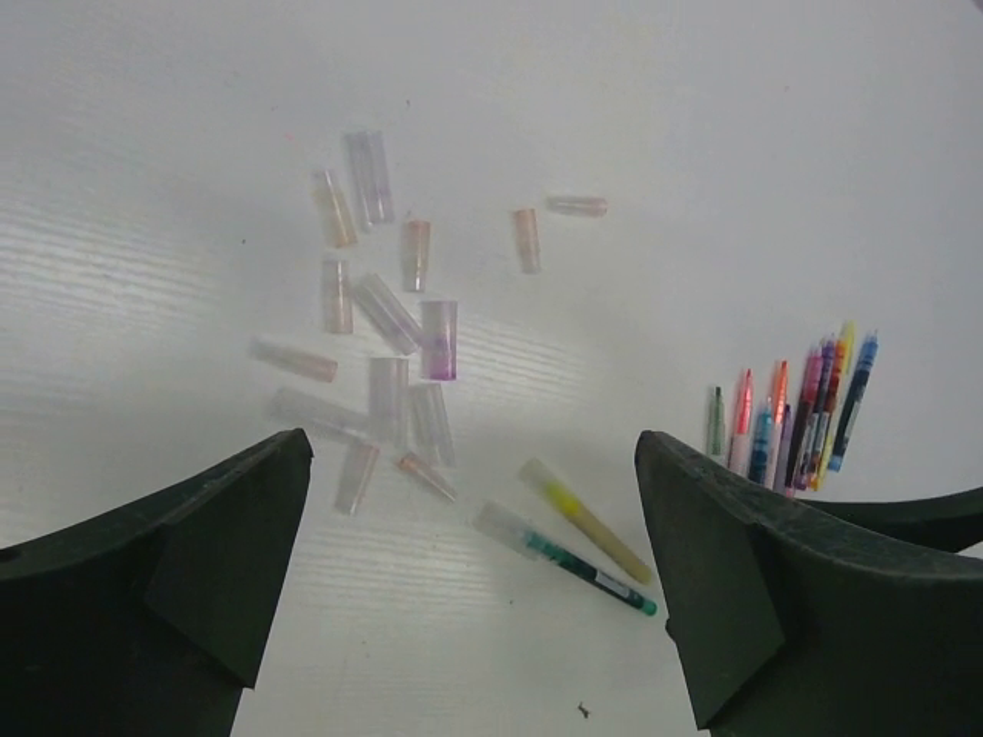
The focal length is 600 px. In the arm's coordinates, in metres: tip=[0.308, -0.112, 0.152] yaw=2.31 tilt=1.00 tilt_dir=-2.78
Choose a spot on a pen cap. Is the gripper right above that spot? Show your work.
Pen cap: at (377, 300)
Going straight down, the gripper lands at: (329, 416)
Gap right in the picture ≈ 0.022 m
Gap up in the picture ≈ 0.053 m
Picture right, in the arm's axes = (cos(yaw), sin(yaw)) = (cos(2.31), sin(2.31)) = (-0.674, 0.739)
Picture up, in the arm's axes = (-sin(yaw), cos(yaw)) = (-0.739, -0.674)
Move = gap right · picture right + gap up · picture up = 0.022 · (-0.674, 0.739) + 0.053 · (-0.739, -0.674) = (-0.054, -0.019) m
Target = tip + move = (0.308, -0.112) + (-0.054, -0.019) = (0.254, -0.131) m
Distance to move = √((-0.054)² + (-0.019)²) = 0.057 m
Lined up (within 0.02 m)? 0.057 ≥ 0.02, so no
